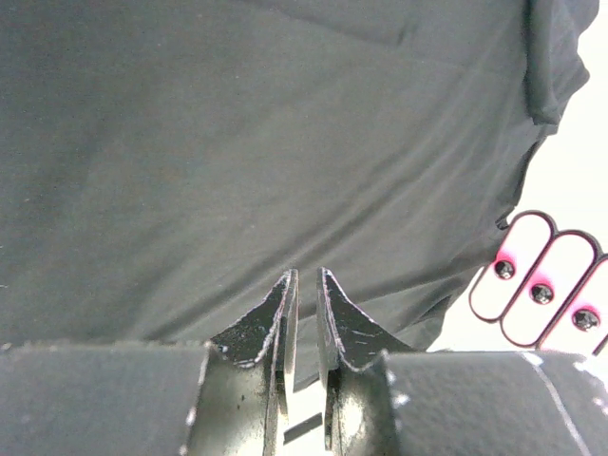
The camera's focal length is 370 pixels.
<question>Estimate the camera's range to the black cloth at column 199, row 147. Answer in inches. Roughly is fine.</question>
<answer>It's 8 in away.</answer>
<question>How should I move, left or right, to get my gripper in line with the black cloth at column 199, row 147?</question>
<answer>Going by the photo, left.</answer>
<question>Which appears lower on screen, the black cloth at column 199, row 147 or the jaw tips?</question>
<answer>In the picture, the jaw tips appear lower than the black cloth at column 199, row 147.</answer>
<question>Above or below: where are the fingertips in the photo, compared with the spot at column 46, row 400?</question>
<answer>In the photo, the fingertips are above the spot at column 46, row 400.</answer>
